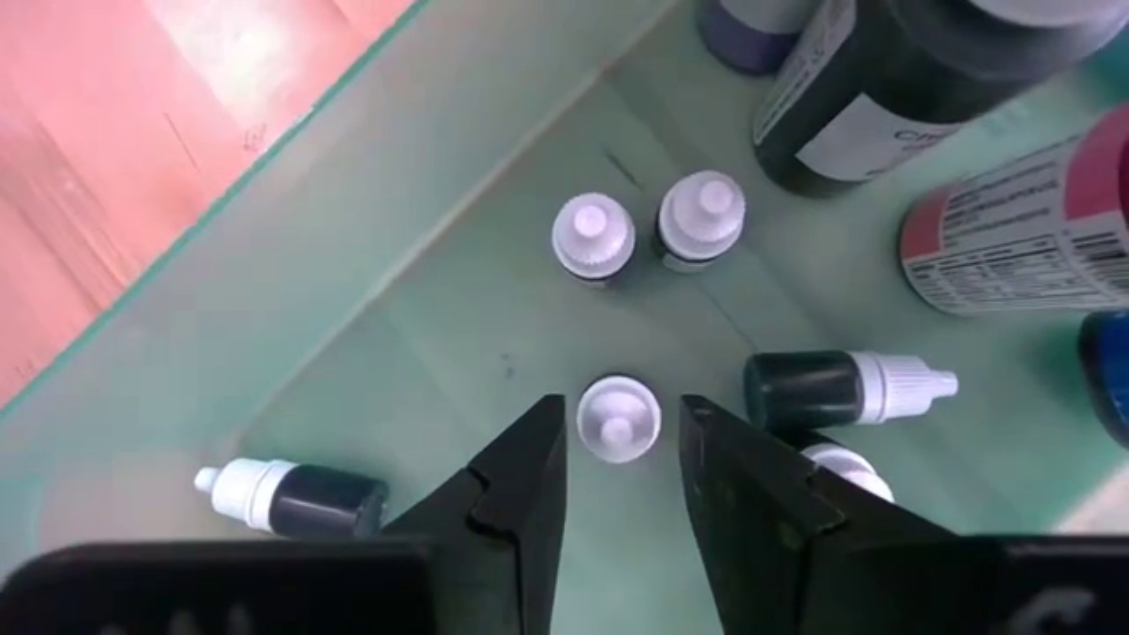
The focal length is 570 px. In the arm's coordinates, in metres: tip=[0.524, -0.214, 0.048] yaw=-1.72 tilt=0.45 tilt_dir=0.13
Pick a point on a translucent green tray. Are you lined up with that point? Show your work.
Translucent green tray: pixel (358, 320)
Where the gripper would land: (631, 413)
Error right in the picture ≈ -0.077 m
Error up in the picture ≈ 0.022 m
Picture right, in the arm's axes = (cos(yaw), sin(yaw)) = (cos(-1.72), sin(-1.72)) = (-0.149, -0.989)
Picture up, in the arm's axes = (-sin(yaw), cos(yaw)) = (0.989, -0.149)
Move = error right × picture right + error up × picture up = -0.077 × (-0.149, -0.989) + 0.022 × (0.989, -0.149) = (0.033, 0.073) m
Goal = tip + move = (0.524, -0.214) + (0.033, 0.073) = (0.557, -0.141) m
Length of the move = √(0.033² + 0.073²) = 0.080 m
Lined up (within 0.02 m)? 0.080 ≥ 0.02, so no
